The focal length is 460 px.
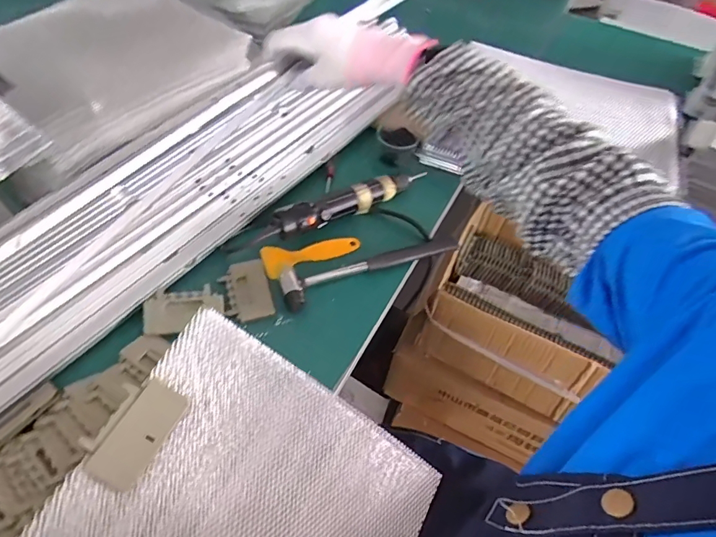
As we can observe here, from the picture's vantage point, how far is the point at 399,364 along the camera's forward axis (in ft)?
2.959

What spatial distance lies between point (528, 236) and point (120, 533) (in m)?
0.424

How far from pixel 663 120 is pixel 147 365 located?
76.0 cm

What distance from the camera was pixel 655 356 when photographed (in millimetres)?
269

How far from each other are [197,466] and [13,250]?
304mm

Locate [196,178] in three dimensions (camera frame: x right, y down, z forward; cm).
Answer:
(-21.3, -11.8, 60.3)

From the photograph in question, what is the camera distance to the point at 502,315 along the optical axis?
2.607 feet

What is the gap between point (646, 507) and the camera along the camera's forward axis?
0.774 ft

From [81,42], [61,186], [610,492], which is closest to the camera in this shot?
[610,492]

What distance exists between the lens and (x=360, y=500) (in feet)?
1.601

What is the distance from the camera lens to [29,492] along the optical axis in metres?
0.401

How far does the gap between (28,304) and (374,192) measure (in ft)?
1.417

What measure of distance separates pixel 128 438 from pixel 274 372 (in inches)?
5.56

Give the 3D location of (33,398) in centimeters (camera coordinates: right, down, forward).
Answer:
(-32.2, 12.9, 45.6)

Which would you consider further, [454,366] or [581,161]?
[454,366]

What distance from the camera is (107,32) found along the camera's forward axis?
0.664 m

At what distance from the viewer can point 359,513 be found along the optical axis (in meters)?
0.484

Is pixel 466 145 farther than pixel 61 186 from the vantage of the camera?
No

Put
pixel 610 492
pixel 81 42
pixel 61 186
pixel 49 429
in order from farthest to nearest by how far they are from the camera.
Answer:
pixel 81 42 > pixel 61 186 > pixel 49 429 > pixel 610 492

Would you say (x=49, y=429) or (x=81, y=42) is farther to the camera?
(x=81, y=42)

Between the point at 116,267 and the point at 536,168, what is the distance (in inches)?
18.48

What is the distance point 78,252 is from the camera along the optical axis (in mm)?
527

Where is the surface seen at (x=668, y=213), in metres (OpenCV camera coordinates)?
(0.215, -0.038, 0.318)
